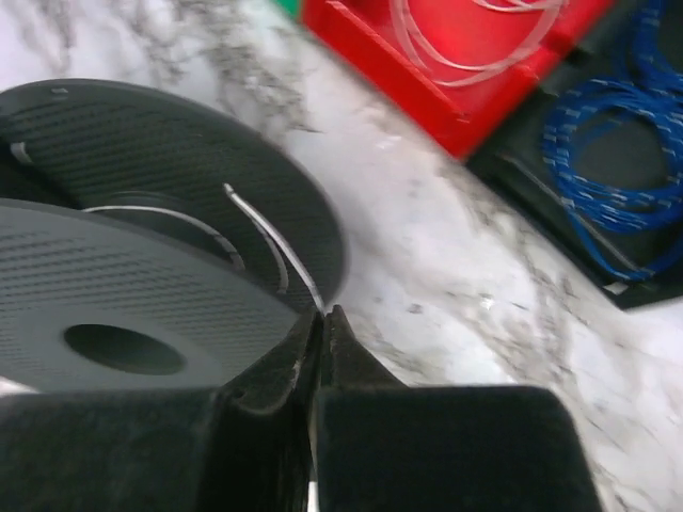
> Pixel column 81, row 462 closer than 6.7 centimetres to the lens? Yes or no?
Yes
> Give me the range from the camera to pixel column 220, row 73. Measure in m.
Close to 0.280 metres.
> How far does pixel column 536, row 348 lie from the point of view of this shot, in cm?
26.5 centimetres or so.
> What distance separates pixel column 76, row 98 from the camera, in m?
Around 0.157 metres.
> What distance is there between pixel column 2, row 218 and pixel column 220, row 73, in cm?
About 19.7 centimetres, straight-line.
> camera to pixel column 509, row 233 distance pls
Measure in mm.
Depth: 257 millimetres.
